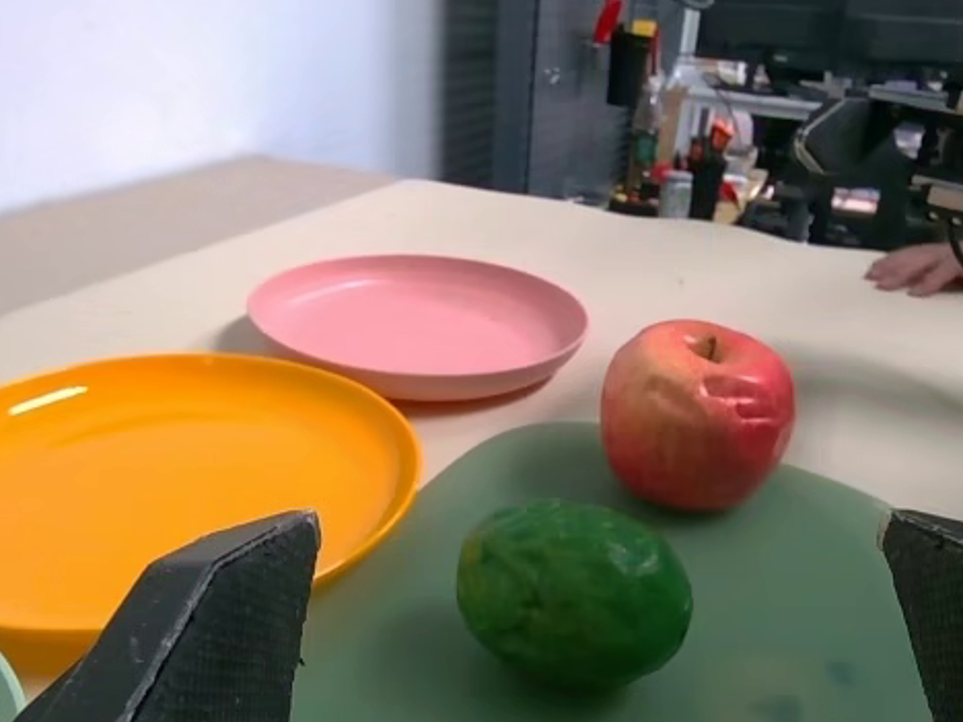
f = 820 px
What's the dark green bumpy oval fruit's width?
Answer: 6.4 cm.
Say the depth of the dark green bumpy oval fruit.
Answer: 21.2 cm.
